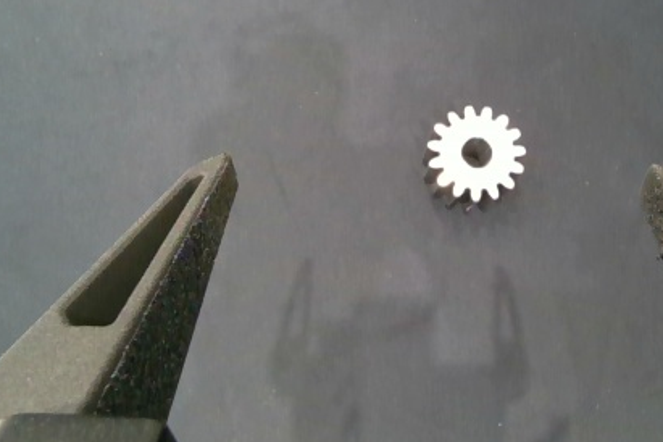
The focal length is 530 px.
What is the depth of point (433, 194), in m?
0.288
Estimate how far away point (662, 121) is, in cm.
30.3
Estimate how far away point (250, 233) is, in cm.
28.0
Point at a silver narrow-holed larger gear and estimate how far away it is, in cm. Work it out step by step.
Position in the image: (471, 162)
Endpoints: (475, 110), (475, 205)
Apparent span = 205 - 110 = 95 px
Real span ≈ 4.8 cm
Depth = focal length * real span / apparent span = 530 * 4.8 / 95 = 26.8 cm
